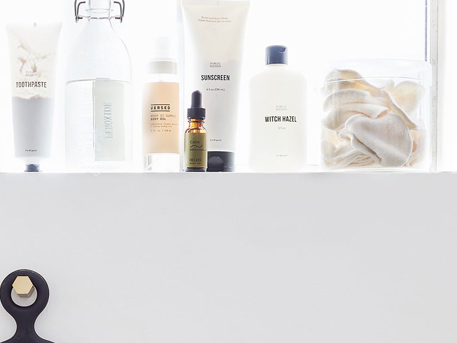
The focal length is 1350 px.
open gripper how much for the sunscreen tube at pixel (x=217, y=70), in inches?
2.6in
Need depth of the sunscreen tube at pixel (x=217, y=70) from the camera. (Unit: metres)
1.604m
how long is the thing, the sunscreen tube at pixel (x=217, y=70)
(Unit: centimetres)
20.2cm
